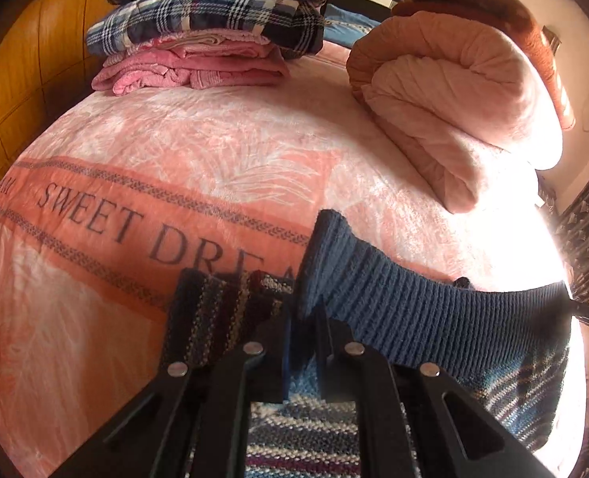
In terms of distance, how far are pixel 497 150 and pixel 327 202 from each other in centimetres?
37.2

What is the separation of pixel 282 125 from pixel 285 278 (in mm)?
286

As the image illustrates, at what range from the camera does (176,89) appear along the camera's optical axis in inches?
15.71

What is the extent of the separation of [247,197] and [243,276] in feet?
0.33

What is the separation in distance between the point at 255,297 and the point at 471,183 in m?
0.38

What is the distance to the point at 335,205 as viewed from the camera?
29.8 cm

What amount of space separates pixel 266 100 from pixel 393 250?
1.217ft

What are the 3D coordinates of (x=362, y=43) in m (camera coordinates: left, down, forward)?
(-0.178, -0.530, 0.482)

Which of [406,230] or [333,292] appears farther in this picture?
[406,230]

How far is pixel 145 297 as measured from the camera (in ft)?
0.58

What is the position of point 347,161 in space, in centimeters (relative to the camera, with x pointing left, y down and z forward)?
(-8.4, -12.3, 36.7)

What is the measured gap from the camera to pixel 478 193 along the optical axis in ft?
1.05

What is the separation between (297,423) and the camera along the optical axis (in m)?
0.14

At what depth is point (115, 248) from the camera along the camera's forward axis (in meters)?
0.19

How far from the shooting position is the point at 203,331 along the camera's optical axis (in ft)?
0.53

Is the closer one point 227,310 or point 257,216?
point 227,310

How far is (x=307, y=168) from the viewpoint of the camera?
0.33 metres

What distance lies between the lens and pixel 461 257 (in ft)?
1.04

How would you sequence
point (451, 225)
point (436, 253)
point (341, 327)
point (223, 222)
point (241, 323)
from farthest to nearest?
point (451, 225) > point (436, 253) > point (223, 222) > point (241, 323) > point (341, 327)

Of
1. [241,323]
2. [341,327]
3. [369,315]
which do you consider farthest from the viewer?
[241,323]

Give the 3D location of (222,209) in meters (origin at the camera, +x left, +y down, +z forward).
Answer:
(0.077, -0.031, 0.250)

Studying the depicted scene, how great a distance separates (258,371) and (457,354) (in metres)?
0.14

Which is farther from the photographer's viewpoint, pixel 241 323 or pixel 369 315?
pixel 241 323
